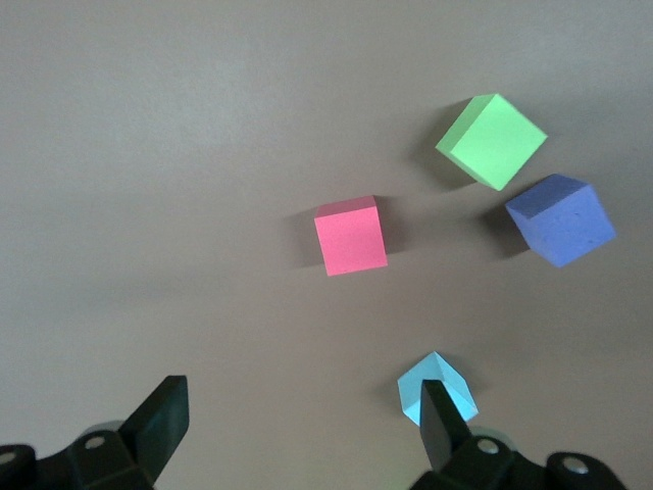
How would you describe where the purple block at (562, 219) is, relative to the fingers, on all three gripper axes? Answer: 22.7 centimetres right, 7.2 centimetres up and 20.9 centimetres forward.
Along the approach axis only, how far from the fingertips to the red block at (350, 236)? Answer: 21.7 centimetres.
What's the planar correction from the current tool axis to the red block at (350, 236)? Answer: 3.0 centimetres right and 5.6 centimetres up.
